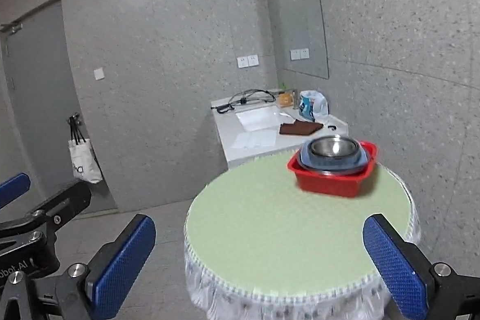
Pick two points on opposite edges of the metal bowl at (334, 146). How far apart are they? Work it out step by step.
Physical span ≈ 14.6 cm
Opposite edges: (308, 146), (360, 146)
Apparent span = 360 - 308 = 52 px
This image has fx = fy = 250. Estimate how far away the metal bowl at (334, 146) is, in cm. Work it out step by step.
Depth = focal length * physical span / apparent span = 250 * 14.6 / 52 = 70.2 cm
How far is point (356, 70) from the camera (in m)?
1.008
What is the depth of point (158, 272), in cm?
153.1
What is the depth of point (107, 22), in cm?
160.8
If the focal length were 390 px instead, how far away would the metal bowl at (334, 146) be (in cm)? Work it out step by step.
Depth = focal length * physical span / apparent span = 390 * 14.6 / 52 = 109.5 cm
